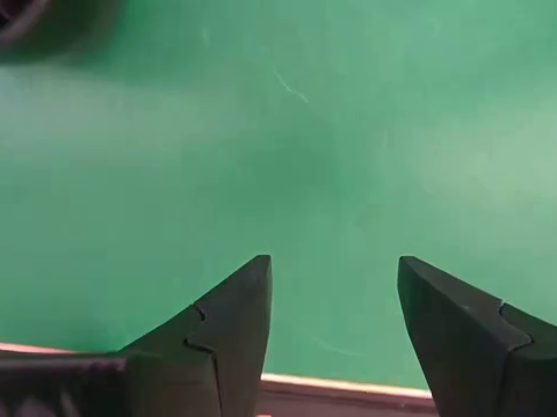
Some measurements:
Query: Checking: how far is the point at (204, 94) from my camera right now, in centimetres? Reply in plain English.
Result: In camera coordinates, the point at (204, 94) has a depth of 23.4 centimetres.
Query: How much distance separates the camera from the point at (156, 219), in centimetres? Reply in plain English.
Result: The estimated depth of the point at (156, 219) from the camera is 25.4 centimetres.
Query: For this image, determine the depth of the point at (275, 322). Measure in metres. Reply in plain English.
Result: From the viewpoint of this photo, the point at (275, 322) is 0.268 metres away.
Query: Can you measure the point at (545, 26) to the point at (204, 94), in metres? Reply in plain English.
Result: The distance from the point at (545, 26) to the point at (204, 94) is 0.213 metres.
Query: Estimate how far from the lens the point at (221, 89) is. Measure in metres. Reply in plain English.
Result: The point at (221, 89) has a depth from the camera of 0.233 metres.
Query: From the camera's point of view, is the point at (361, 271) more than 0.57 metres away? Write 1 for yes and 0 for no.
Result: 0
